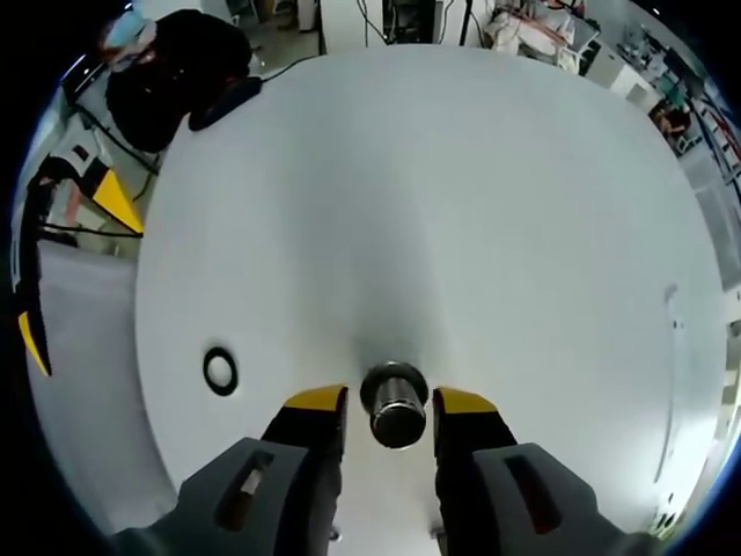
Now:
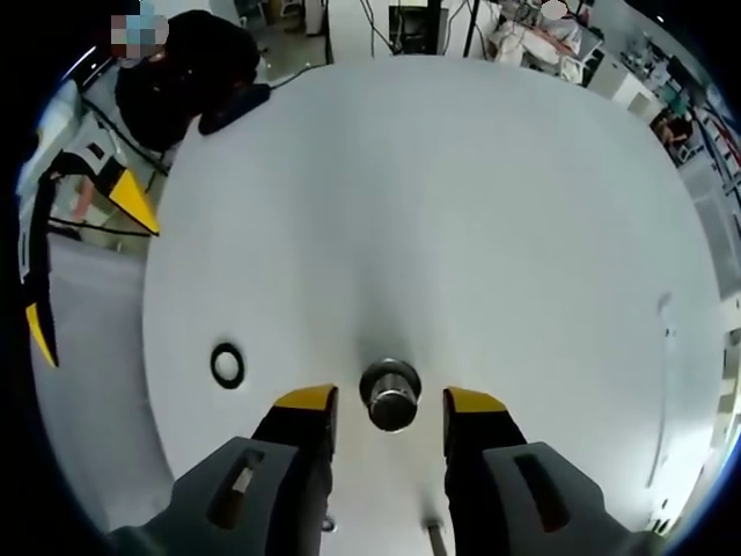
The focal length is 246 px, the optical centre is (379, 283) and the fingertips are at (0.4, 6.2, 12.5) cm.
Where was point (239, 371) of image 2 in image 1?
[232, 376]
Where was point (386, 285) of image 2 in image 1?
[386, 282]
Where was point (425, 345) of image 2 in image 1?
[429, 347]
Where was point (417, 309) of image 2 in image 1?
[420, 308]
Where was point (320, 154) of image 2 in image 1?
[313, 145]
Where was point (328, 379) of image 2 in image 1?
[332, 381]
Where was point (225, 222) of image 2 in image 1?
[215, 220]
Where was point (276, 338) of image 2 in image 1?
[269, 341]
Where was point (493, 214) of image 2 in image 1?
[496, 206]
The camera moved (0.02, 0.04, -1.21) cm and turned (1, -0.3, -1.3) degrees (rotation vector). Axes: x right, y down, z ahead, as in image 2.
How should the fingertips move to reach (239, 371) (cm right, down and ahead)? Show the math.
Match in image 1: (232, 376)
Lens distortion: too large to triangulate
Depth ≈ 15.1 cm
Right of the camera ≈ -10.3 cm
Down from the camera ≈ 6.5 cm
Offset = (right, down, depth) − fingertips = (-10.3, 6.5, 15.1) − (0.4, 6.2, 12.5) = (-10.7, 0.3, 2.6) cm
Between the fingers? no
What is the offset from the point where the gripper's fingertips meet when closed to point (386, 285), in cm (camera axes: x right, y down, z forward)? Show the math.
Match in image 1: (386, 282)
Lens distortion: small
Without the rotation = (386, 282) rotated by (-1, 0.3, 1.3) degrees = (387, 286)
Parallax in x = 387 − 386 = 1 px, too small to triangulate
Depth ≈ 16.4 cm
Right of the camera = (x − centre x) × depth ÷ focal length = (386 − 379) × 16.4 ÷ 246 = 0.5 cm
Down from the camera = (y − centre y) × depth ÷ focal length = (285 − 283) × 16.4 ÷ 246 = 0.1 cm
Offset = (right, down, depth) − fingertips = (0.5, 0.1, 16.4) − (0.4, 6.2, 12.5) = (0.1, -6.1, 3.9) cm
Between the fingers? no
